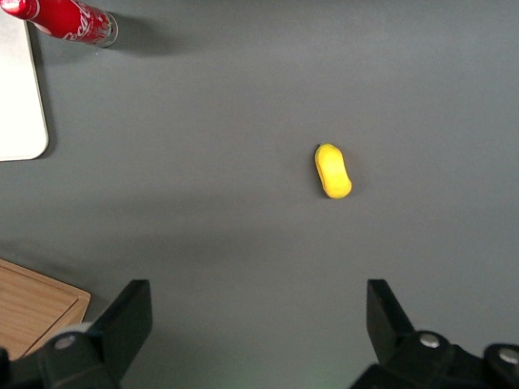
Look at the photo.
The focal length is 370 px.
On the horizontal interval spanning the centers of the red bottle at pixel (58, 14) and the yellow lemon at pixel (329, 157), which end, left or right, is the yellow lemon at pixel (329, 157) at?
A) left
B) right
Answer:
B)
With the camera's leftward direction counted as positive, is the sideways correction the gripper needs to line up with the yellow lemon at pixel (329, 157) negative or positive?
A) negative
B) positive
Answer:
A)
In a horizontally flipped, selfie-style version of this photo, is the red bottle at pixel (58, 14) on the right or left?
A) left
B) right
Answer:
B)
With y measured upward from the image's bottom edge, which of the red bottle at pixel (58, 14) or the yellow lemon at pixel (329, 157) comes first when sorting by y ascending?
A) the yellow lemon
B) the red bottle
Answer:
A)
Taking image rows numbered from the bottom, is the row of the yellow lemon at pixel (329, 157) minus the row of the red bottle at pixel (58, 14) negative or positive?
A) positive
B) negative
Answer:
B)
